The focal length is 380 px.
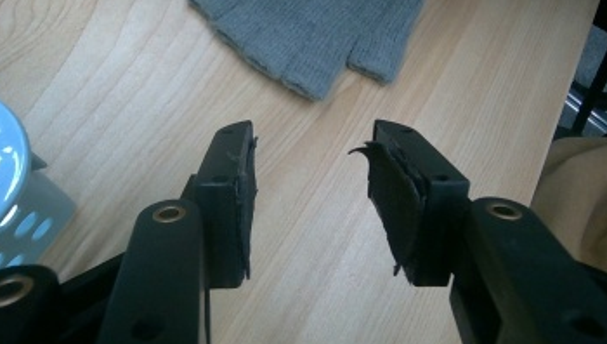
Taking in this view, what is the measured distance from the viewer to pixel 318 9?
20.8 cm

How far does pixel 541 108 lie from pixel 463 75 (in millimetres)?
57

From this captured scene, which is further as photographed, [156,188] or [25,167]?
[156,188]

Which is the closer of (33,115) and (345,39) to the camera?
(33,115)

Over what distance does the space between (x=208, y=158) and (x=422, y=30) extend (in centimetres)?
19.7

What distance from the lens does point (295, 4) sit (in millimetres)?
206

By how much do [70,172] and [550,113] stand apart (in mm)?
277

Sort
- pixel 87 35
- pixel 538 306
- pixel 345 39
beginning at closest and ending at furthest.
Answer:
pixel 538 306 < pixel 87 35 < pixel 345 39

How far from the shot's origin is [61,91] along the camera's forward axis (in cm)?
16.8

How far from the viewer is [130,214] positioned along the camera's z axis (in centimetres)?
16.2

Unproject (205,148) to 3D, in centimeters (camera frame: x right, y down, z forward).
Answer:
(-4.7, -1.1, 17.9)

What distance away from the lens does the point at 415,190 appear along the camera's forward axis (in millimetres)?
82

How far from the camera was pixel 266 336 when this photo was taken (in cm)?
16.5

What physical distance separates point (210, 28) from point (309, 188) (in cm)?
10.0

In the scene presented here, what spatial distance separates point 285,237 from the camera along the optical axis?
178mm

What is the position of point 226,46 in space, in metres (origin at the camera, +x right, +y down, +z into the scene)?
(-0.041, -0.067, 0.197)

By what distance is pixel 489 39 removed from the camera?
25.0cm

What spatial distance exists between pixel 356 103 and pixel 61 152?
147mm

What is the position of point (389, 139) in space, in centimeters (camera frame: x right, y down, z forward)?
(2.2, -0.8, 9.9)

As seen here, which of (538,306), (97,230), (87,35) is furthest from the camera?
(87,35)

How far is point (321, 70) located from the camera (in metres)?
0.198

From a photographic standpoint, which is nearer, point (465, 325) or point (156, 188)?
point (465, 325)

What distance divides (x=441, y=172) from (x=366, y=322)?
0.392 ft
